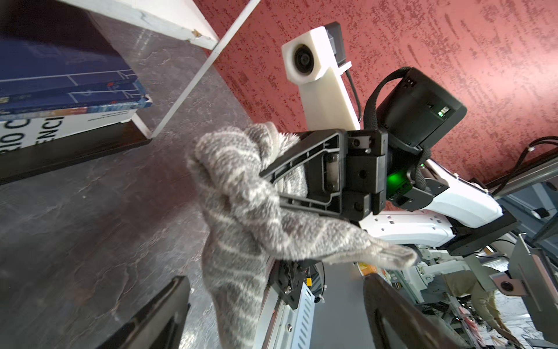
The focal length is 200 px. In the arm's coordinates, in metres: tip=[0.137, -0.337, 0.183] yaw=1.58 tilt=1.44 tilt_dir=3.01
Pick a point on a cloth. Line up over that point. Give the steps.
Cloth: pixel (241, 211)
Spot straight below the gripper: below the picture
Gap right in the picture ≈ -0.030 m
Gap up in the picture ≈ 0.021 m
Picture right, in the arm's axes = (cos(yaw), sin(yaw)) = (cos(1.58), sin(1.58)) = (-0.009, 1.000)
Picture up, in the arm's axes = (-sin(yaw), cos(yaw)) = (-1.000, -0.009)
Move = gap right * picture right + gap up * picture up = -0.030 * (-0.009, 1.000) + 0.021 * (-1.000, -0.009) = (-0.021, -0.030) m
Goal = tip + move = (0.137, -0.337) + (-0.021, -0.030) = (0.116, -0.367) m
Length of the move = sqrt((-0.021)^2 + (-0.030)^2) = 0.037 m
Lined up before the move (within 0.02 m)? 0.037 >= 0.02, so no
